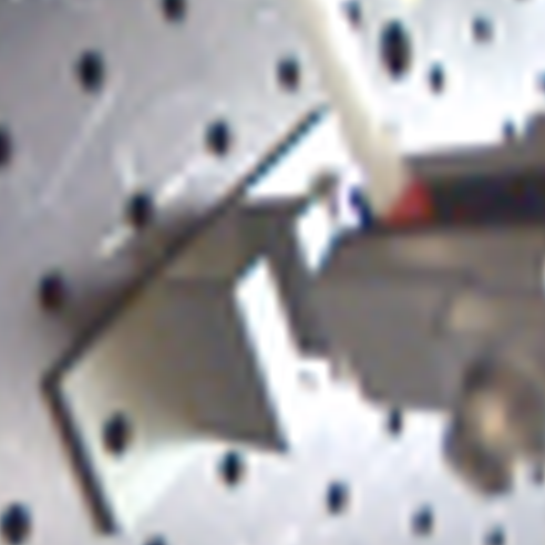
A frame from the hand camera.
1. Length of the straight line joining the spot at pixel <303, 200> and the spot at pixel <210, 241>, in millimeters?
Roughly 21 mm.
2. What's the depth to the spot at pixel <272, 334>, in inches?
I'd estimate 8.0 in.
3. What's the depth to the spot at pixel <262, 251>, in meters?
Roughly 0.221 m from the viewpoint.
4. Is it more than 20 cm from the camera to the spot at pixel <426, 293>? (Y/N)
N
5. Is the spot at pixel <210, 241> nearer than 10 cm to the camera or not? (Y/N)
N
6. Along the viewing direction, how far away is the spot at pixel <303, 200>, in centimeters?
21.6 cm or so.
